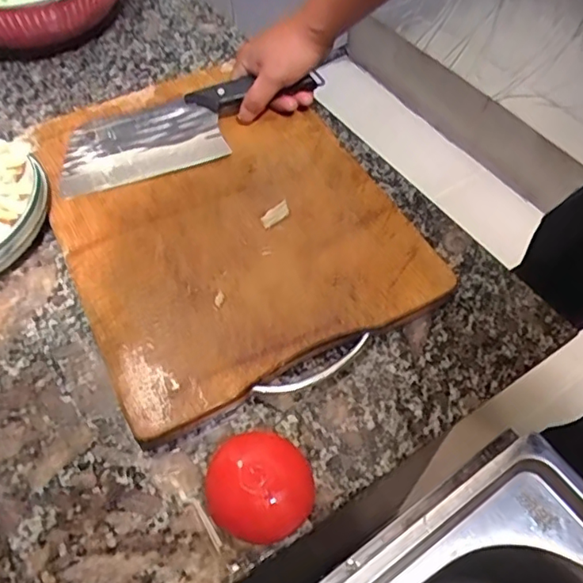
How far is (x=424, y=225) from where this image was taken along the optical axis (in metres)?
0.540

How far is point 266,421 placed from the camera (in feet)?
1.436

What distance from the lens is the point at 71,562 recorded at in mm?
384

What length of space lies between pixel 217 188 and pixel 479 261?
10.18 inches

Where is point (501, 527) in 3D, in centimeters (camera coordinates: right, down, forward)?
(15.2, 17.1, 40.7)

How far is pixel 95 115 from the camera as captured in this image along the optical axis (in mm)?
595

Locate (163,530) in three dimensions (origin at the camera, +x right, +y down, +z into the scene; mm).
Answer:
(-90, 168, 394)

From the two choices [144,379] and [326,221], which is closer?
[144,379]

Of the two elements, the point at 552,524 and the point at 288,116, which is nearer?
the point at 552,524

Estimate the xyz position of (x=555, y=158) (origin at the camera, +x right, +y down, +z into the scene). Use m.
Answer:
(0.670, -0.337, 1.424)

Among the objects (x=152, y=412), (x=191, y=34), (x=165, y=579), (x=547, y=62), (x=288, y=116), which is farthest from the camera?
(x=547, y=62)

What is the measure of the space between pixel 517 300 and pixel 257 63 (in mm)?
339

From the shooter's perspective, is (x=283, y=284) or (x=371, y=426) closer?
(x=371, y=426)

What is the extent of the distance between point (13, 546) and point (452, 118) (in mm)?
1484

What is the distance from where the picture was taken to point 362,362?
463 millimetres

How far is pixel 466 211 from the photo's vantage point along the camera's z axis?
60.79 inches

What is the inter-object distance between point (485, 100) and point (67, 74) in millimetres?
1161

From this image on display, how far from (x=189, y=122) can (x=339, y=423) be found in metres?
0.339

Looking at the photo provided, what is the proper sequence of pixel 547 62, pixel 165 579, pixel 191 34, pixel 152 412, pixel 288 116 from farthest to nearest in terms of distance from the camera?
pixel 547 62 → pixel 191 34 → pixel 288 116 → pixel 152 412 → pixel 165 579

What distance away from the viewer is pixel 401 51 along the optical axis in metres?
1.653

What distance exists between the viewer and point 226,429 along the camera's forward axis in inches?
17.06

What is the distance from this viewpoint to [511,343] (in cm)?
46.9

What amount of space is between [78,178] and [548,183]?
49.49 inches
